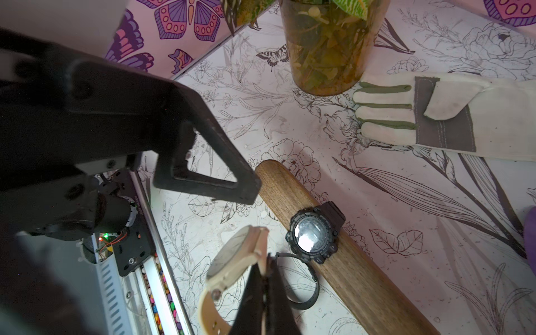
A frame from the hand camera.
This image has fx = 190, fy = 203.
The black watch @ (317,224) — how wide is it in reality (m)? Number only.
Answer:
0.070
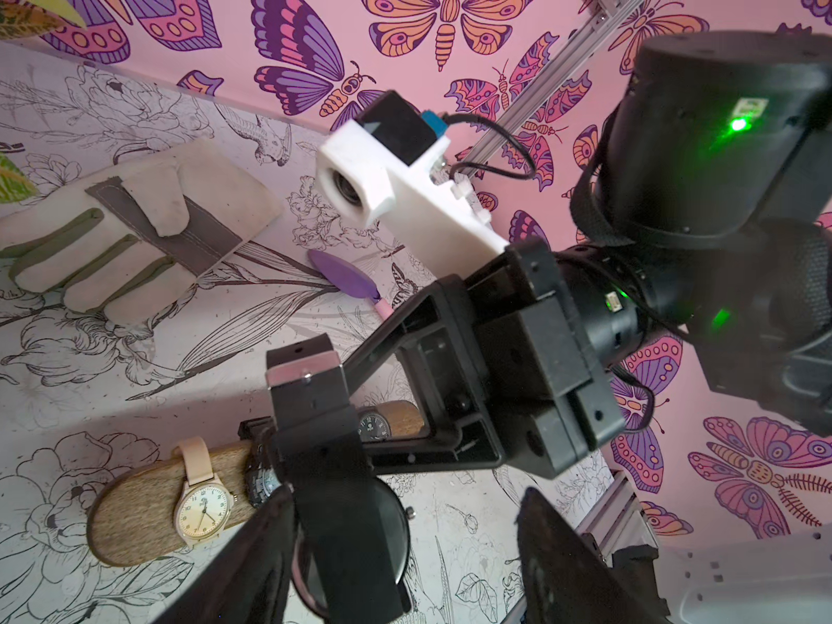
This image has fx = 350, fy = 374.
The work glove — how wide is it in reality (m)? Number only.
Answer:
0.149
